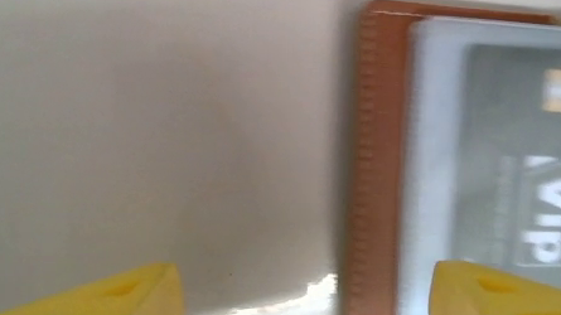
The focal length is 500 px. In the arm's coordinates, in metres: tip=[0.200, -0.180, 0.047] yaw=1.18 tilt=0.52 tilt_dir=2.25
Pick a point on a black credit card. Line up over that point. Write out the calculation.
Black credit card: pixel (559, 124)
Spot straight below the gripper: (270, 237)
Gap right in the picture ≈ 0.078 m
Gap up in the picture ≈ 0.028 m
Picture right, in the arm's axes = (cos(yaw), sin(yaw)) = (cos(1.18), sin(1.18)) = (0.381, 0.925)
Picture up, in the arm's axes = (-sin(yaw), cos(yaw)) = (-0.925, 0.381)
Move = gap right × picture right + gap up × picture up = 0.078 × (0.381, 0.925) + 0.028 × (-0.925, 0.381) = (0.004, 0.083) m
Target = tip + move = (0.200, -0.180) + (0.004, 0.083) = (0.204, -0.097) m
Distance to move = √(0.004² + 0.083²) = 0.083 m
Lined up before the move (within 0.02 m)? 0.083 ≥ 0.02, so no
